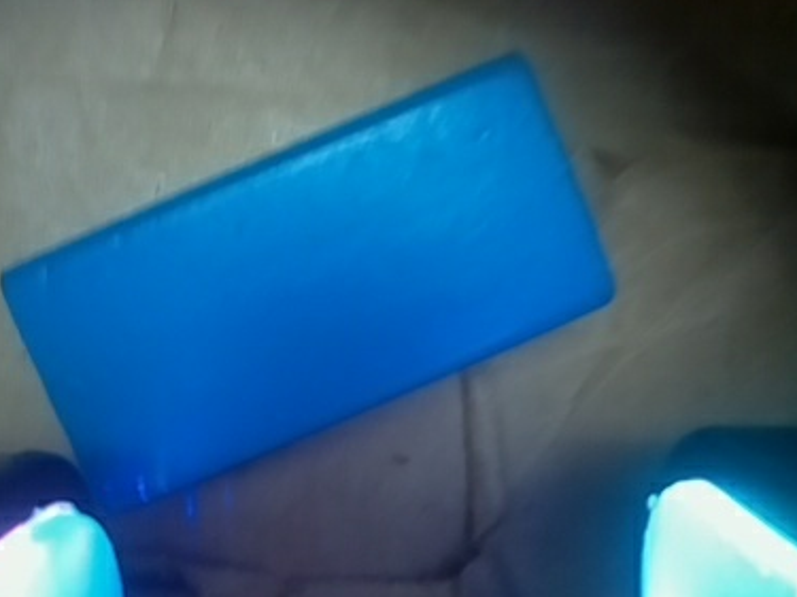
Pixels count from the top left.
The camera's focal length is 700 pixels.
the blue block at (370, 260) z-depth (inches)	3
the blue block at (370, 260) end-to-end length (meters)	0.06
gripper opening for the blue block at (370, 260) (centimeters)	3
